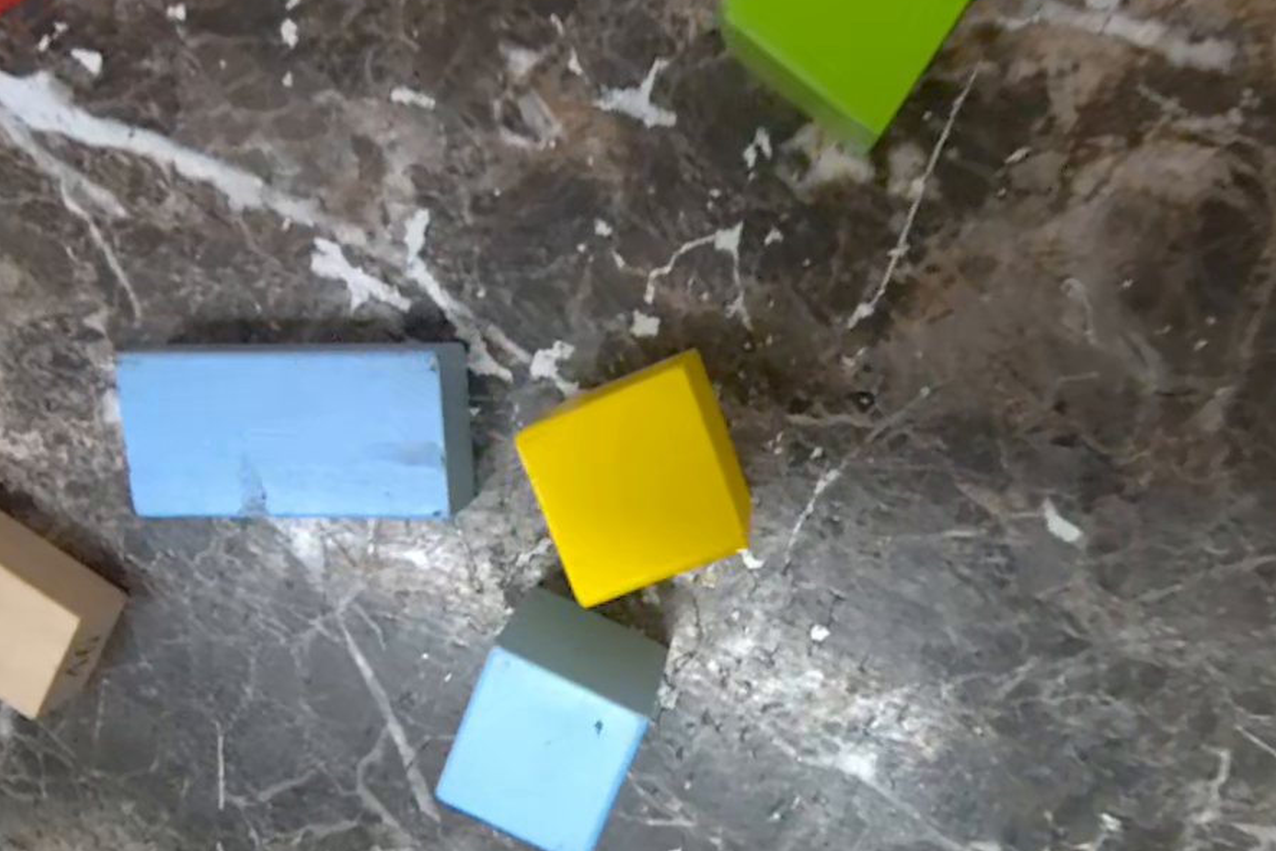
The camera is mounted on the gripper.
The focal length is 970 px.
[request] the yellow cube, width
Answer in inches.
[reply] 1.3
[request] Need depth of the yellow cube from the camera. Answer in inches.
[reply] 6.1
